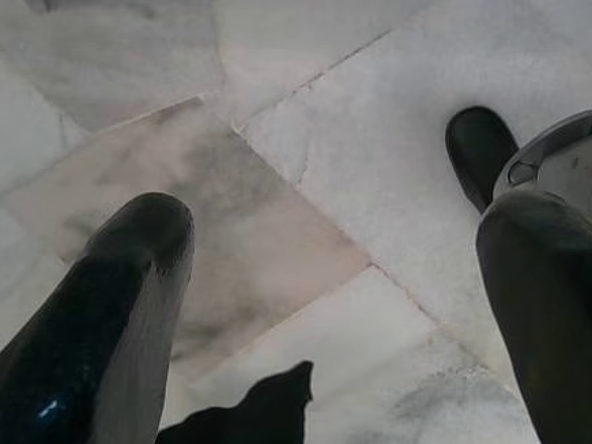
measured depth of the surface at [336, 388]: 0.701 meters.
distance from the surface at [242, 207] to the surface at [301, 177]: 0.081 meters.
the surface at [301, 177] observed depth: 0.642 meters.
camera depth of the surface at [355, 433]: 0.712 meters.
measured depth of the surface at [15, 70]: 0.676 meters.
